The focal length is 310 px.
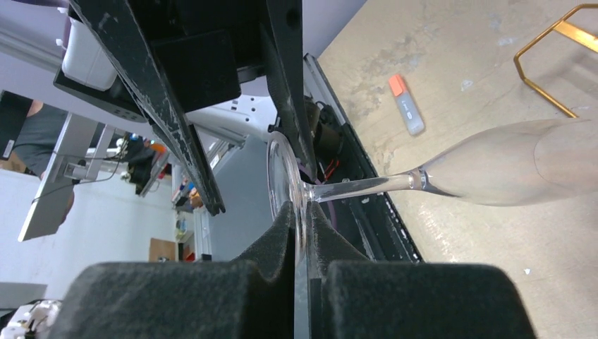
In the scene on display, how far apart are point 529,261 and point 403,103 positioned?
0.272 meters

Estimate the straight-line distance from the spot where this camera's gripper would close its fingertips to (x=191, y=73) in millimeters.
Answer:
90

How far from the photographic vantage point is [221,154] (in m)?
0.939

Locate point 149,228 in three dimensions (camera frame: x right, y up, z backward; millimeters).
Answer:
(-1276, -442, -2495)

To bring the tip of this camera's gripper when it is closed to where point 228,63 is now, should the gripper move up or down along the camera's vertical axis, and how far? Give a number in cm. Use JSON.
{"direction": "up", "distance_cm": 7.6}

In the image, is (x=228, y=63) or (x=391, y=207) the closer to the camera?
(x=228, y=63)

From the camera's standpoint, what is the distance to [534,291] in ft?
1.019

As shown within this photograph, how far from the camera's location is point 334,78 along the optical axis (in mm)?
648

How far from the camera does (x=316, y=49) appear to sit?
732mm

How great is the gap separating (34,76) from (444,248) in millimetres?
845

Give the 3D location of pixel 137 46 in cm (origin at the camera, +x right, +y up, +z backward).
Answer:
(-7.1, 5.4, -12.8)

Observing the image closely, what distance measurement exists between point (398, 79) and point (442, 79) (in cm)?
7.1

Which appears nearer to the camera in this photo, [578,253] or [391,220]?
[578,253]

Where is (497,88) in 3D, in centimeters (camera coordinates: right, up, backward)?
(25.0, 11.1, -39.4)

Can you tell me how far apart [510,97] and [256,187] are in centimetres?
53.3

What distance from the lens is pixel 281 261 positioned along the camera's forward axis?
0.077 metres

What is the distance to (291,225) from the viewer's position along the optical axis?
108mm

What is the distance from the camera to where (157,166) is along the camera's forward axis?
1426 millimetres

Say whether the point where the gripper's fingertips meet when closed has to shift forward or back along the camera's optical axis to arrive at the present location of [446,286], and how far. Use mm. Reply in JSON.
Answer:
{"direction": "back", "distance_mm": 117}

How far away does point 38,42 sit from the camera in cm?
58.3

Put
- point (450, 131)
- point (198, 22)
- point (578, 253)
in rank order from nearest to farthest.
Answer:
point (198, 22) < point (578, 253) < point (450, 131)

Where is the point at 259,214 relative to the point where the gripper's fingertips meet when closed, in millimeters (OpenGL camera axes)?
(-100, -75, -546)

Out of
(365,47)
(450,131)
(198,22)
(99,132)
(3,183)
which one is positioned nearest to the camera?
(198,22)

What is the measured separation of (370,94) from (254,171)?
1.146 feet

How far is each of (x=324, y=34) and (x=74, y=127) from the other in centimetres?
80.2

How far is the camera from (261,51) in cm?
16.9

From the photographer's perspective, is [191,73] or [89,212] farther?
[89,212]
